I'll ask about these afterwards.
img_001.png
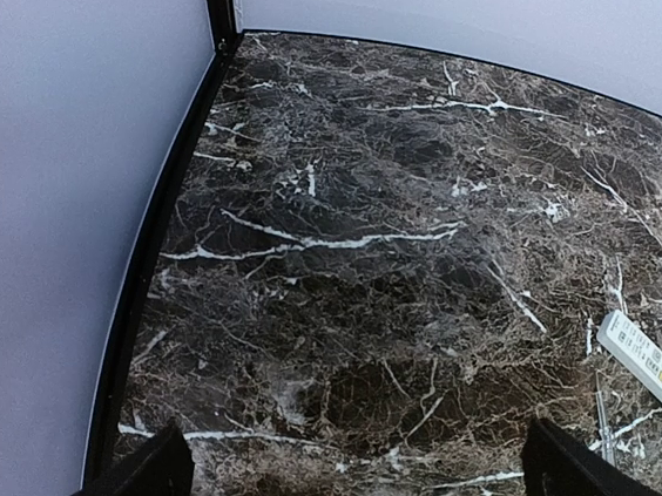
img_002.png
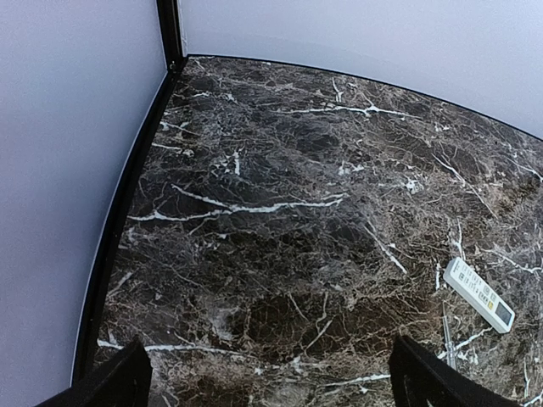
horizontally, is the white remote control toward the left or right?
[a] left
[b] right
b
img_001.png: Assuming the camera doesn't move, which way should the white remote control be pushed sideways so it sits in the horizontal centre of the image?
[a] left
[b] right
a
